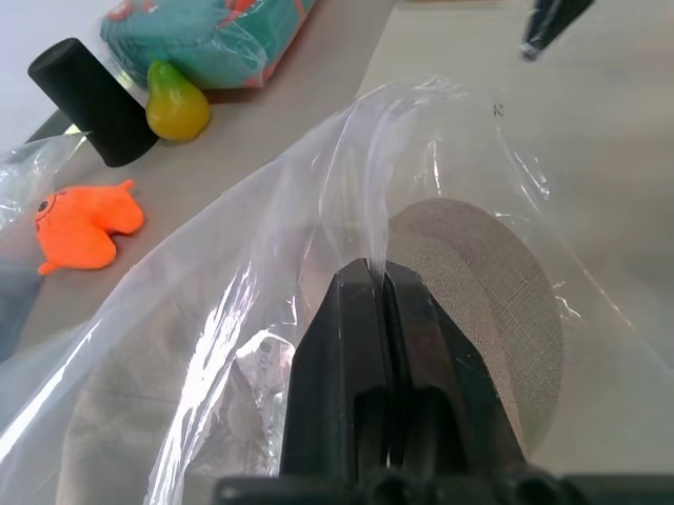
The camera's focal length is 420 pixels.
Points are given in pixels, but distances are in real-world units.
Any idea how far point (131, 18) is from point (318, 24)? 184 millimeters
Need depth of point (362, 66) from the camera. 368 millimeters
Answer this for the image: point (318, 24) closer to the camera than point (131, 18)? no
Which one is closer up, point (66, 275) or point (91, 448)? point (91, 448)
